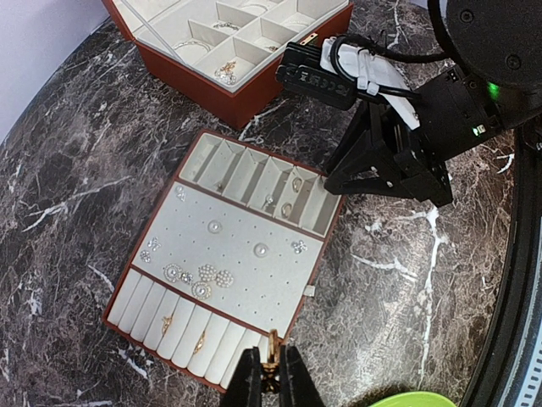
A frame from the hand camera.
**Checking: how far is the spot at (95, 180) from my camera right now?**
approximately 11.7 in

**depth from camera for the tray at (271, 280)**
approximately 9.2 in

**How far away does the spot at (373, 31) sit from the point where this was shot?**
approximately 14.4 in

